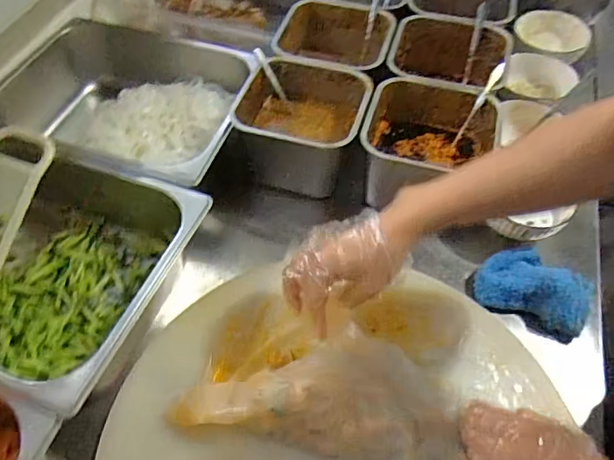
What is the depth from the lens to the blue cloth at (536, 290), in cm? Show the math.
Edge pixels: (478, 267), (589, 319)
Physical size parallel to the image plane ~ 14.1 cm
Size in the image = sqrt((589 - 478)**2 + (319 - 267)**2) = 123 px
Focal length ~ 500 px
Depth = focal length * physical size / size in the image = 500 * 14.1 / 123 = 57.3 cm
